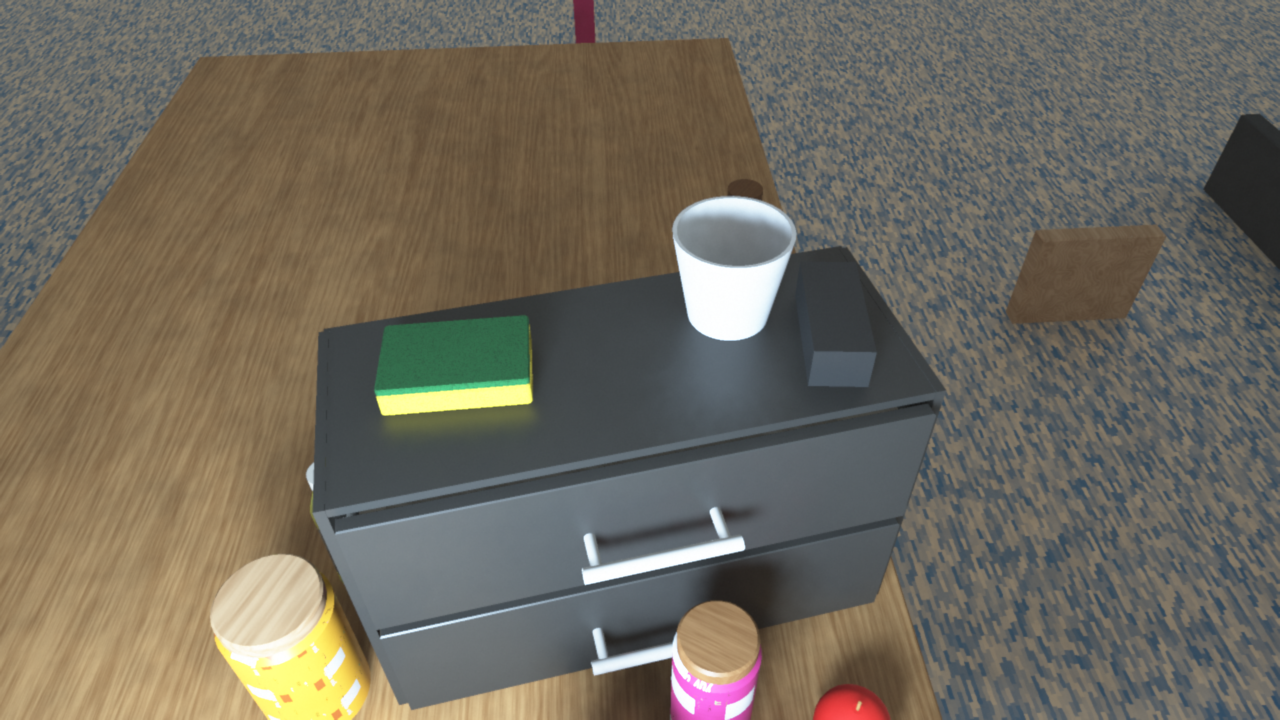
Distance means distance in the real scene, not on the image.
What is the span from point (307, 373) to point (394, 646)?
0.465 meters

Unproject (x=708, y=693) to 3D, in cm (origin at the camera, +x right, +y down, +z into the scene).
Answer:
(4.7, 22.8, 59.8)

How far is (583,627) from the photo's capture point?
69.1 cm

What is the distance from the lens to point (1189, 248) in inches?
103.45

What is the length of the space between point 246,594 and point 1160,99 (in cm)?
367.2

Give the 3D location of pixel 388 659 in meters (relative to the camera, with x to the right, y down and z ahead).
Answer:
(-0.195, 0.232, 0.676)

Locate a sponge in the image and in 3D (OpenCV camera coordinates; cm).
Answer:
[455, 365], at (-12.7, 0.4, 60.0)

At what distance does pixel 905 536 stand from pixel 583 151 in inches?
43.63

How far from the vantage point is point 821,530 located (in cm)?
67.8

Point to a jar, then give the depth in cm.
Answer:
(290, 640), 61.5 cm

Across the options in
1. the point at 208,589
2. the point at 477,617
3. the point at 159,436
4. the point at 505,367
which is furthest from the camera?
the point at 159,436

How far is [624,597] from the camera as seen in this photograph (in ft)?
2.216

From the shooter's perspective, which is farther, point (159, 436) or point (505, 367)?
point (159, 436)

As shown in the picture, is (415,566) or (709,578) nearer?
(415,566)

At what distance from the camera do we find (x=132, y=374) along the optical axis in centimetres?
101.5

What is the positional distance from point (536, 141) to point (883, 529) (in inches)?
35.99

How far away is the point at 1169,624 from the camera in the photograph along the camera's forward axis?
174.0 centimetres

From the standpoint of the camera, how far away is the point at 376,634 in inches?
25.56

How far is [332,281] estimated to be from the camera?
1.136 m
